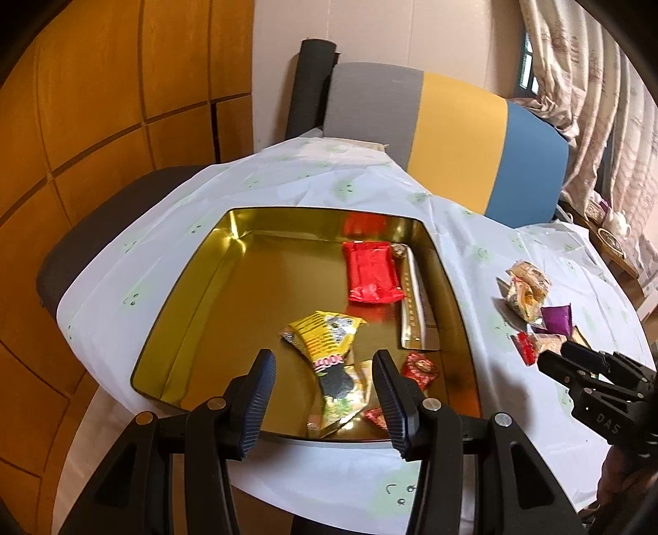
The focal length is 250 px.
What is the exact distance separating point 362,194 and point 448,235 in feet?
0.579

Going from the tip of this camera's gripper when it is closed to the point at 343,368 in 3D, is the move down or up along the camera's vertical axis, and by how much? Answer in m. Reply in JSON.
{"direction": "down", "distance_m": 0.029}

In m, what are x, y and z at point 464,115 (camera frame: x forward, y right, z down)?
(0.703, 0.552, -0.672)

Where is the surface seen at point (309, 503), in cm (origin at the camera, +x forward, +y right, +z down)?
(14.4, -1.1, 17.0)

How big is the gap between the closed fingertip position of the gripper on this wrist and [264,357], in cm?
3.5

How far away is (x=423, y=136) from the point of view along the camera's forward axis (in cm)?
81.1

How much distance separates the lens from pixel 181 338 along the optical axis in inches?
9.11

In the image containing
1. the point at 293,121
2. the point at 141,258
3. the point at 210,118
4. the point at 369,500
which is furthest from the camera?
the point at 293,121

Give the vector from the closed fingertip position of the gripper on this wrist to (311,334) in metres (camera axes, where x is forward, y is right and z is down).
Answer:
(0.084, -0.010, 0.006)

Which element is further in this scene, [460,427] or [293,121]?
[293,121]

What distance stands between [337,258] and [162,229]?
0.317 meters

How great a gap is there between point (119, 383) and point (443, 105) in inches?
46.66

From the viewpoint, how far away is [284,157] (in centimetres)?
62.5

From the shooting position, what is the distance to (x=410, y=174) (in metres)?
0.918

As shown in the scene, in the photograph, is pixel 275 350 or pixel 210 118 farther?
pixel 210 118

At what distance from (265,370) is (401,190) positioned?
48.9cm

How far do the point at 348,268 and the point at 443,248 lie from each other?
0.163m

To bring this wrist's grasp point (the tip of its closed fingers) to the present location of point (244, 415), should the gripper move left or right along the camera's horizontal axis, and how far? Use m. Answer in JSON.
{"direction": "left", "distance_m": 0.025}

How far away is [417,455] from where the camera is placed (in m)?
0.063

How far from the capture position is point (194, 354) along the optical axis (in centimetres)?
23.0

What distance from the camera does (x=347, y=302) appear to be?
0.285 m

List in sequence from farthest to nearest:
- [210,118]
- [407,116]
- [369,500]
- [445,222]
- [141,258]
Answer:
1. [210,118]
2. [407,116]
3. [445,222]
4. [141,258]
5. [369,500]

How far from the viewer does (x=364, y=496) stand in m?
0.148

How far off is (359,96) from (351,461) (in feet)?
3.665

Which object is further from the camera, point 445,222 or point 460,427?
point 445,222

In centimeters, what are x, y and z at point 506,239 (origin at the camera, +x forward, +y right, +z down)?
(42.0, 38.3, -10.0)

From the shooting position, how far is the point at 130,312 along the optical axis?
254mm
